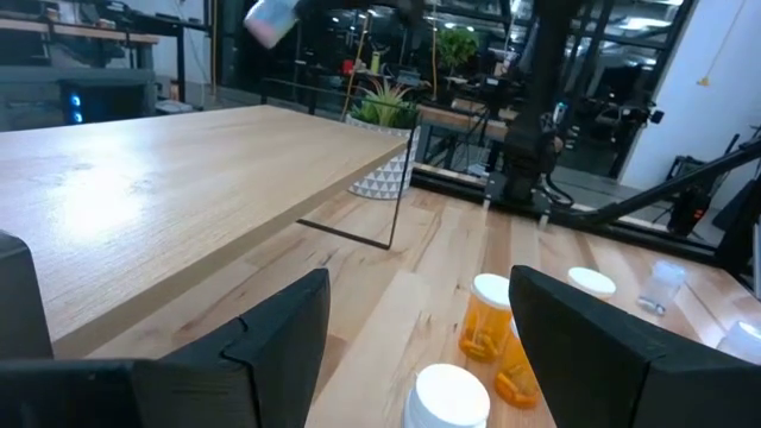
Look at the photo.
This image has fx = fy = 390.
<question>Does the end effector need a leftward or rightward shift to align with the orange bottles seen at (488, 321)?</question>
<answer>Right</answer>
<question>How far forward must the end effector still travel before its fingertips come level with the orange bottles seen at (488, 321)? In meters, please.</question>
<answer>0.179 meters</answer>
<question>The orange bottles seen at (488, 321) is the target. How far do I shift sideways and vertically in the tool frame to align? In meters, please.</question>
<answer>0.077 meters to the right / 0.137 meters down</answer>
